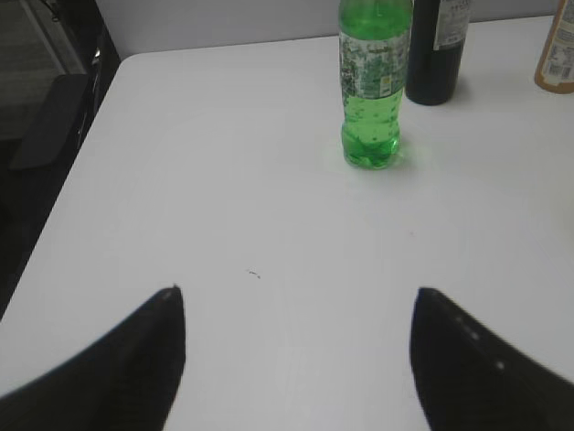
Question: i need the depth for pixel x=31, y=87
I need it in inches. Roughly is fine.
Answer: The distance between the lens and pixel x=31, y=87 is 79 inches.

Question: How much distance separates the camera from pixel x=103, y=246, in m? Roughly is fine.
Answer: Pixel x=103, y=246 sits 0.44 meters from the camera.

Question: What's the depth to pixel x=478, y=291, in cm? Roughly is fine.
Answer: The camera sees pixel x=478, y=291 at a depth of 38 centimeters.

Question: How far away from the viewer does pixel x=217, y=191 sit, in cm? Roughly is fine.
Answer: Along the camera's viewing axis, pixel x=217, y=191 is 48 centimeters out.

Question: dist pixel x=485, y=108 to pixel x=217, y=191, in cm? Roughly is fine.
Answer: The vector from pixel x=485, y=108 to pixel x=217, y=191 has a length of 32 centimeters.

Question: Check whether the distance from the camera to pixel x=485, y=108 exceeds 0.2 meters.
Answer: yes

